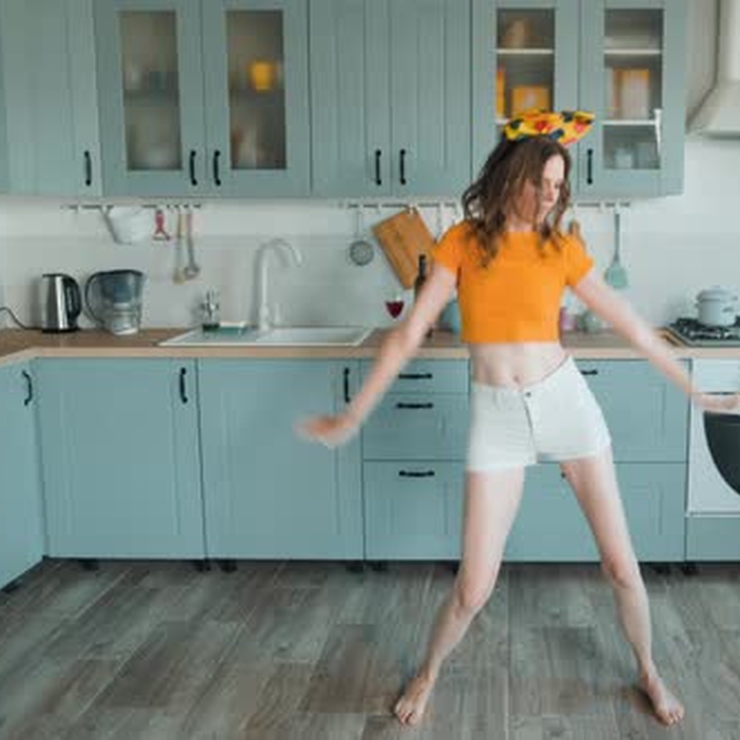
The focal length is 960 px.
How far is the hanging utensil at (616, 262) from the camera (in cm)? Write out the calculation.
Opposite edges: (614, 208), (622, 290)
Real size ≈ 33.1 cm
Size in the image = √((622 − 614)² + (290 − 208)²) = 82 px
Depth = focal length × real size ÷ size in the image = 960 × 33.1 ÷ 82 = 387.5 cm
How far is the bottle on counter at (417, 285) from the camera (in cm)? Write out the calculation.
Opposite edges: (420, 254), (426, 336)
Real size ≈ 32.0 cm
Size in the image = √((426 − 420)² + (336 − 254)²) = 82 px
Depth = focal length × real size ÷ size in the image = 960 × 32.0 ÷ 82 = 374.6 cm
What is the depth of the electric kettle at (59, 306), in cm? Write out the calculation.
Opposite edges: (59, 272), (59, 332)
Real size ≈ 23.4 cm
Size in the image = 332 − 272 = 60 px
Depth = focal length × real size ÷ size in the image = 960 × 23.4 ÷ 60 = 374.4 cm
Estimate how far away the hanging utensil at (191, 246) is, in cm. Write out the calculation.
Opposite edges: (193, 209), (193, 279)
Real size ≈ 28.2 cm
Size in the image = 279 − 209 = 70 px
Depth = focal length × real size ÷ size in the image = 960 × 28.2 ÷ 70 = 386.7 cm
